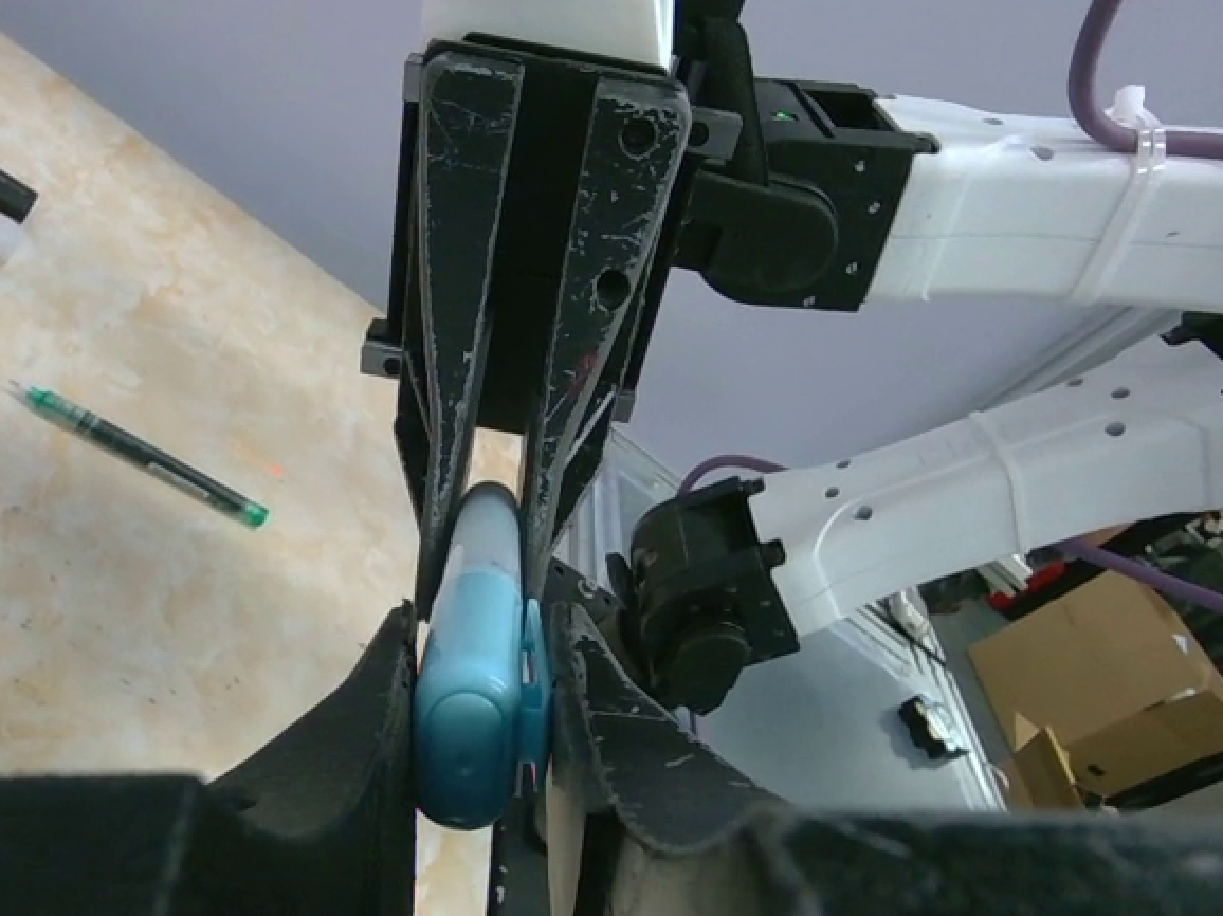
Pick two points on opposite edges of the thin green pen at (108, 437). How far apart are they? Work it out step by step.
Real size ≈ 12.3 cm
Endpoints: (11, 386), (264, 518)
Size in pixels = √((264 - 11)² + (518 - 386)²) = 285 px
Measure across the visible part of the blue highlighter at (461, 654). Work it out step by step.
Real size ≈ 1.3 cm
Endpoints: (423, 653), (521, 657)
Size in pixels = √((521 - 423)² + (657 - 653)²) = 98 px
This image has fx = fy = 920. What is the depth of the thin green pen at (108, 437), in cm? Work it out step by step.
Depth = focal length × real size / size in pixels = 920 × 12.3 / 285 = 39.7 cm
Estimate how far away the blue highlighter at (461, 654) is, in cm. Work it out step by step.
Depth = focal length × real size / size in pixels = 920 × 1.3 / 98 = 12.2 cm
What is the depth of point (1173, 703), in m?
3.192
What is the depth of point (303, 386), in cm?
53.2
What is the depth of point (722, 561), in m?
0.418
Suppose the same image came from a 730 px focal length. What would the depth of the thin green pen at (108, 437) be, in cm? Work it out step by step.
Depth = focal length × real size / size in pixels = 730 × 12.3 / 285 = 31.5 cm
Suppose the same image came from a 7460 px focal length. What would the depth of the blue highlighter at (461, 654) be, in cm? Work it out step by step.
Depth = focal length × real size / size in pixels = 7460 × 1.3 / 98 = 99.0 cm
